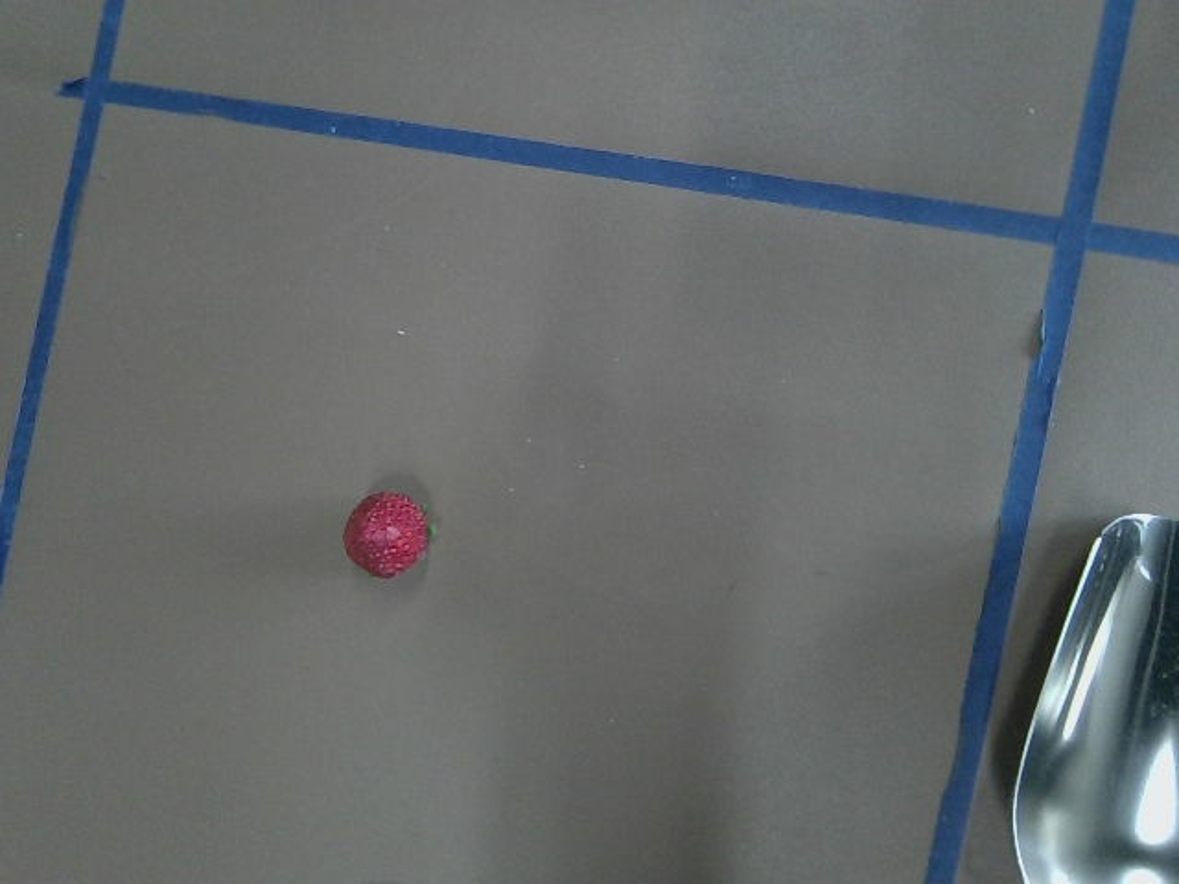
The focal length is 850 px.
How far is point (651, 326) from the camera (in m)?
0.33
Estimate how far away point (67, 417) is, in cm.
36.3
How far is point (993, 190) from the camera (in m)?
0.31
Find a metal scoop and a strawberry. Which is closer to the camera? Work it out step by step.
Metal scoop: at (1095, 814), depth ≈ 28.2 cm
Strawberry: at (387, 533), depth ≈ 31.3 cm
Compare the depths: 28.2 < 31.3
Closer to the camera: metal scoop
